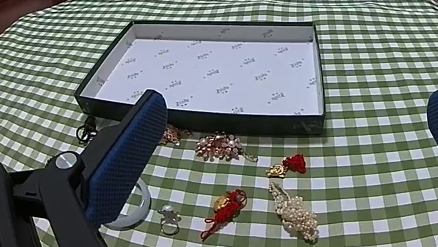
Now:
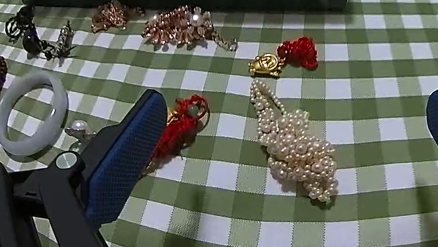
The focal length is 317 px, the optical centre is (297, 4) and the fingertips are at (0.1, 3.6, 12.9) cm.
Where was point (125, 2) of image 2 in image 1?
[176, 126]
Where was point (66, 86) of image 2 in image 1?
[146, 182]
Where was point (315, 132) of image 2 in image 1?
[306, 207]
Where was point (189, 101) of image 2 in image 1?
[235, 192]
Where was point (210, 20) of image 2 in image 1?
[239, 142]
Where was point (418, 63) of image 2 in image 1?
[366, 167]
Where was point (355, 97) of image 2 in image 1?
[327, 187]
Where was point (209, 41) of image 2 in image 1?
[240, 156]
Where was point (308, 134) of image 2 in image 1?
[302, 208]
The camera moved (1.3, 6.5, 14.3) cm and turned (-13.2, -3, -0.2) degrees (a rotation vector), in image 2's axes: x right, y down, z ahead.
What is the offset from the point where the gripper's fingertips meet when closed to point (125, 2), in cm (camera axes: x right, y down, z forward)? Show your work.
Same point in image 1: (176, 126)
Lens distortion: large, but it has little effect on this depth
Corrected for the turn = (176, 126) rotated by (13.2, 3, 0.2) degrees = (201, 46)
Shift in x = 201 - 125 = 76 px
Pixels from centre = 201 - 297 = -96 px
Depth = (focal length · move right - pixels from centre · move ahead) / shift = (317 · 1.3 - (-96) · 14.3) / 76 = (412.1 - (-1372.8)) / 76 = 1784.9 / 76 = 23.5 cm
Right of the camera ≈ -14.3 cm
Down from the camera ≈ -0.2 cm
From the fingertips = (right, down, depth) - fingertips = (-14.3, -0.2, 23.5) - (0.1, 3.6, 12.9) = (-14.4, -3.8, 10.6) cm
Between the fingers? no
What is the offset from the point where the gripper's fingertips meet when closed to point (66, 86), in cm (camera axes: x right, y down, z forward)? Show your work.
Same point in image 1: (146, 182)
Lens distortion: too large to triangulate
Depth by eye ≈ 17.3 cm
Right of the camera ≈ -16.3 cm
Down from the camera ≈ 5.7 cm
From the fingertips = (right, down, depth) - fingertips = (-16.3, 5.7, 17.3) - (0.1, 3.6, 12.9) = (-16.4, 2.1, 4.4) cm
Between the fingers? no
